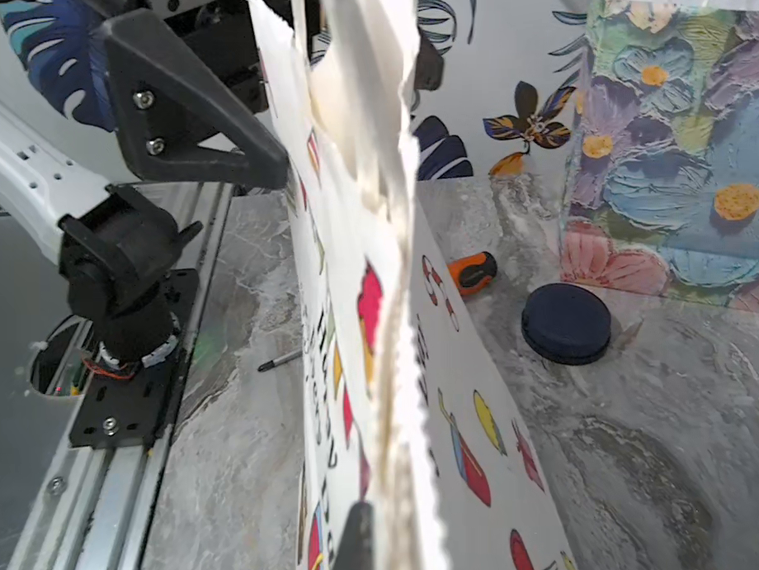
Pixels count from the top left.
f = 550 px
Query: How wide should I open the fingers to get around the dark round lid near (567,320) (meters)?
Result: Maybe 0.080 m.
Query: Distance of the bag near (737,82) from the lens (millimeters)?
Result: The depth is 446 mm.
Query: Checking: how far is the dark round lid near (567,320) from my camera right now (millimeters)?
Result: It's about 518 mm away.
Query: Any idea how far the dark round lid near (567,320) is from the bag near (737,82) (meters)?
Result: The distance is about 0.234 m.
